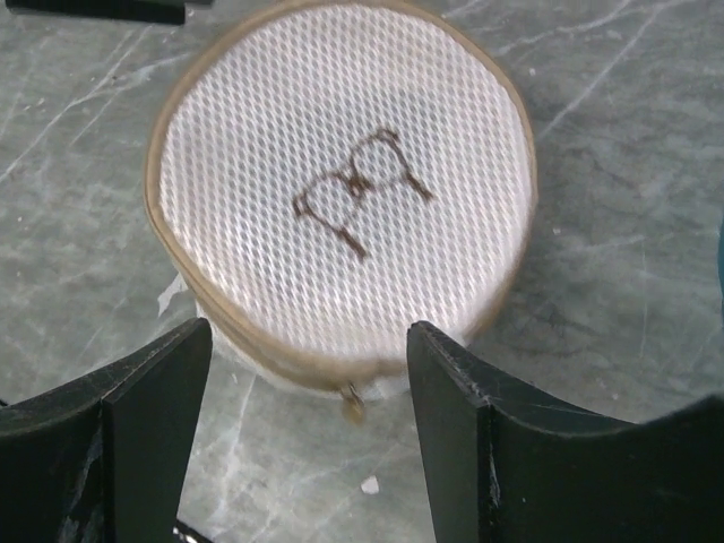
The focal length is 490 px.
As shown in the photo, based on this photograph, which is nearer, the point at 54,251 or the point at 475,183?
the point at 475,183

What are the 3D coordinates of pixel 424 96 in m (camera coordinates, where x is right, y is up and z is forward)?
(0.027, 0.077, 0.218)

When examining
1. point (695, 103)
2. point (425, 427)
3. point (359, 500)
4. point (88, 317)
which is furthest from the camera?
point (88, 317)

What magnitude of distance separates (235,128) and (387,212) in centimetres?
7.1

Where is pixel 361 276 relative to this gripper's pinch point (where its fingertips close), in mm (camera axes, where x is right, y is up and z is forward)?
(16, 16, 51)

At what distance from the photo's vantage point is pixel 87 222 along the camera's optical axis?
0.348 meters

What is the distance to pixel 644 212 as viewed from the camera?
29.0cm

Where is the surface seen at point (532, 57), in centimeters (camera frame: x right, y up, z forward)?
(11.0, 13.9, 32.4)

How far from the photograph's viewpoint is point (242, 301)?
0.188 metres

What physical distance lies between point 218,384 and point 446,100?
0.696 feet

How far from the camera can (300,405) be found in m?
0.293

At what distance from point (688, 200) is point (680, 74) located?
0.267ft

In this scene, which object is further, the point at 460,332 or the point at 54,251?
the point at 54,251

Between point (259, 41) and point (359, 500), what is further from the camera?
point (359, 500)

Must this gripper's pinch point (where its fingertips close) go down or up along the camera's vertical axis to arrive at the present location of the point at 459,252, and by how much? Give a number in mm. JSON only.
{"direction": "up", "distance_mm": 26}

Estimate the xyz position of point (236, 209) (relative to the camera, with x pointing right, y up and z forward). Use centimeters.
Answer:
(-5.1, 2.5, 19.5)

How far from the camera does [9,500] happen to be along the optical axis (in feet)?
0.176

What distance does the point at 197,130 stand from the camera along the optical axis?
0.194m

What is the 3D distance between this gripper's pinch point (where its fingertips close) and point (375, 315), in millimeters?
53

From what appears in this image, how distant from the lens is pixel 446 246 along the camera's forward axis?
0.673 ft

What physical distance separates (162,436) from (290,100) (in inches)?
5.88

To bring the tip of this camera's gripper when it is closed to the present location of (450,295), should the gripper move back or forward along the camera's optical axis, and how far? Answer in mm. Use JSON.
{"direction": "forward", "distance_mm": 53}

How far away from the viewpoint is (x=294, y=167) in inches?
7.97

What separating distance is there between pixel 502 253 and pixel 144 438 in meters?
0.156

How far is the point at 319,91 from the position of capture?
20.8 cm

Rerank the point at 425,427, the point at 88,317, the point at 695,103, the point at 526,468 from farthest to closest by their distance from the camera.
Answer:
the point at 88,317 > the point at 695,103 > the point at 425,427 > the point at 526,468

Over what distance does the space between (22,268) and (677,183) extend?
0.440m
